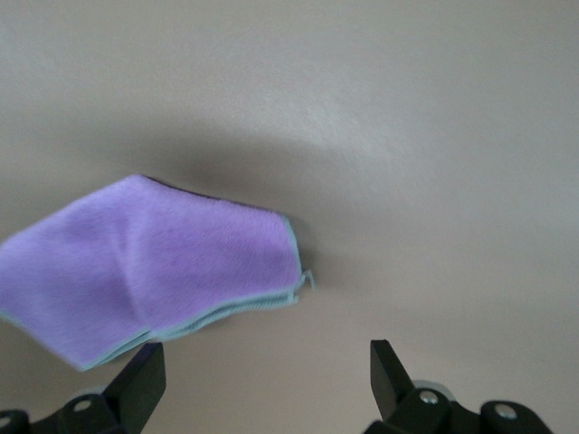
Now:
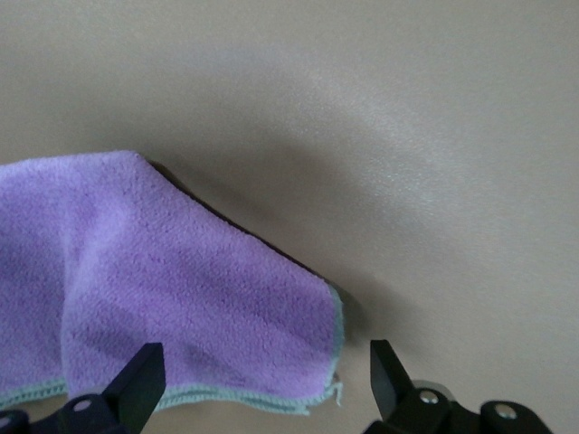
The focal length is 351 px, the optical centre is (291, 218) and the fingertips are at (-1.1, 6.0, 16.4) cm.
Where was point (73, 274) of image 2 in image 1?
[126, 259]
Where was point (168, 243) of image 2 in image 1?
[176, 218]
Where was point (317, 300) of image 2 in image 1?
[272, 223]
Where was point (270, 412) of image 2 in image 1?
[274, 309]
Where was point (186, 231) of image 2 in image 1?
[184, 207]
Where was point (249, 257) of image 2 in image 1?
[224, 211]
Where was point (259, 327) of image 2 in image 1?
[244, 250]
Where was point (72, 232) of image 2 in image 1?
[116, 235]
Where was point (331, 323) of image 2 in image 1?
[286, 234]
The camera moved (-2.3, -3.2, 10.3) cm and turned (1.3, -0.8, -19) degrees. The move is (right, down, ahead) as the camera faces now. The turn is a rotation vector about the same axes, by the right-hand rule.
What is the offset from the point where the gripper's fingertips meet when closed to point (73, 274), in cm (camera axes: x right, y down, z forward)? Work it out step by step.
Same point in image 1: (126, 259)
Lens distortion: small
Without the rotation = (126, 259) rotated by (-1.3, 0.8, 19) degrees = (126, 212)
Shift in y = 212 − 274 = -62 px
Pixels from centre = 212 − 218 = -6 px
Depth = (focal length × move down − pixels from centre × move ahead) / shift = (351 × (-3.2) − (-6) × 10.3) / (-62) = (-1123.2 − (-61.8)) / (-62) = -1061.4 / (-62) = 17.1 cm
Right of the camera = (x − centre x) × depth / focal length = (73 − 291) × 17.1 / 351 = -10.6 cm
Down from the camera = (y − centre y) × depth / focal length = (274 − 218) × 17.1 / 351 = 2.7 cm
From the fingertips = (right, down, depth) − fingertips = (-10.6, 2.7, 17.1) − (-1.1, 6.0, 16.4) = (-9.5, -3.3, 0.7) cm
Between the fingers? no
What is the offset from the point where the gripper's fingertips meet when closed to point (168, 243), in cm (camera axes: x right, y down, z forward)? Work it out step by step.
Same point in image 1: (176, 218)
Lens distortion: small
Without the rotation = (176, 218) rotated by (-1.3, 0.8, 19) degrees = (186, 189)
Shift in y = 189 − 243 = -54 px
Pixels from centre = 189 − 218 = -29 px
Depth = (focal length × move down − pixels from centre × move ahead) / shift = (351 × (-3.2) − (-29) × 10.3) / (-54) = (-1123.2 − (-298.7)) / (-54) = -824.5 / (-54) = 15.3 cm
Right of the camera = (x − centre x) × depth / focal length = (168 − 291) × 15.3 / 351 = -5.4 cm
Down from the camera = (y − centre y) × depth / focal length = (243 − 218) × 15.3 / 351 = 1.1 cm
From the fingertips = (right, down, depth) − fingertips = (-5.4, 1.1, 15.3) − (-1.1, 6.0, 16.4) = (-4.3, -4.9, -1.1) cm
Between the fingers? no
